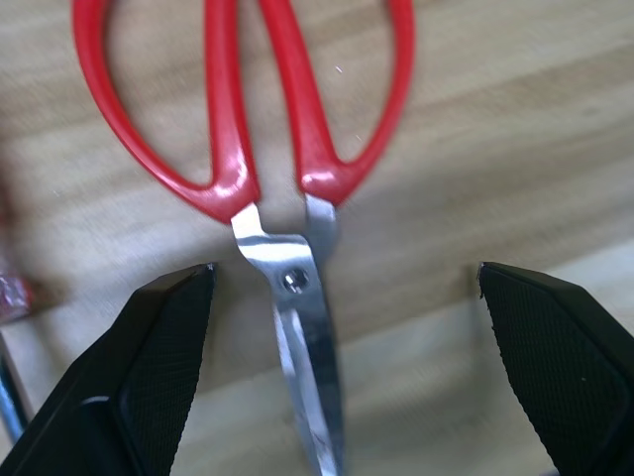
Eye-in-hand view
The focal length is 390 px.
Measured point to point, the surface at (423, 130) and the red-handled scissors near (322, 176) are 33 mm apart.
Measured point to point, the surface at (428, 62) and the surface at (71, 263) are 112 mm apart.
Measured point to point, the surface at (191, 195) and the surface at (526, 104) are 98 mm apart.
Measured point to point, the surface at (332, 452) and the surface at (257, 448) are 21 mm apart.
From where the picture was taken, the surface at (332, 452) is about 110 mm away.
From the viewpoint of this photo, the red-handled scissors near (322, 176) is 101 mm away.
From where the picture was taken, the surface at (71, 263) is about 103 mm away.
